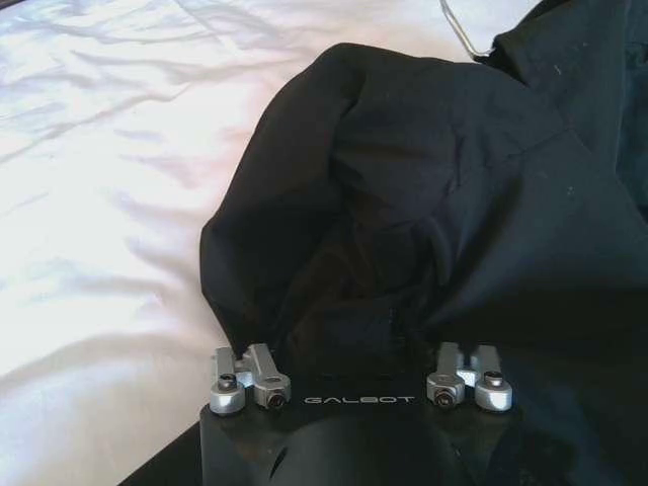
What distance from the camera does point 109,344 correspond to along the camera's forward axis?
255 mm

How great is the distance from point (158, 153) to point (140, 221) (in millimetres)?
90

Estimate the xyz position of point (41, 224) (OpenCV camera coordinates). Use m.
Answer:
(-0.247, -0.021, 0.344)

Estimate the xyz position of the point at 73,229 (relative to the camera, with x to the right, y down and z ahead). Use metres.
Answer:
(-0.212, -0.016, 0.334)

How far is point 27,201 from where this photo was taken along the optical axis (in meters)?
0.369

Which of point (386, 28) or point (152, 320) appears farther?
point (386, 28)

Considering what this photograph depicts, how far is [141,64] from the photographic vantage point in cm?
57.7

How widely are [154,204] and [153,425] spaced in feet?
0.627

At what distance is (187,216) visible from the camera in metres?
0.325

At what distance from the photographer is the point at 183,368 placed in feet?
0.771

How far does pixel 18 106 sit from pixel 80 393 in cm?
52.4

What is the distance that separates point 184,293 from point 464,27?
40.4 cm

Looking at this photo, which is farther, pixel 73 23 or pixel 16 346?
pixel 73 23

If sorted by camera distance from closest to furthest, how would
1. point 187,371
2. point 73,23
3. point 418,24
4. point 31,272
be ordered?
point 187,371 → point 31,272 → point 418,24 → point 73,23

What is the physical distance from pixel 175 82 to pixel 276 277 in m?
0.359

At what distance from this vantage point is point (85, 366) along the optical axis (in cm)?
24.7

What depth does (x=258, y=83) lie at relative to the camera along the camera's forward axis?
42.0 cm

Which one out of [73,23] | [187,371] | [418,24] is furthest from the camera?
[73,23]

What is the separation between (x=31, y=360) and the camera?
25.6 cm

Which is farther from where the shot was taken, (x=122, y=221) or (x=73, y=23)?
(x=73, y=23)

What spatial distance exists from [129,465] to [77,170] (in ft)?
0.977

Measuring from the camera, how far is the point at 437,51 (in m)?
0.422

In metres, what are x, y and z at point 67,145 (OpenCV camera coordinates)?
(-0.279, -0.111, 0.428)
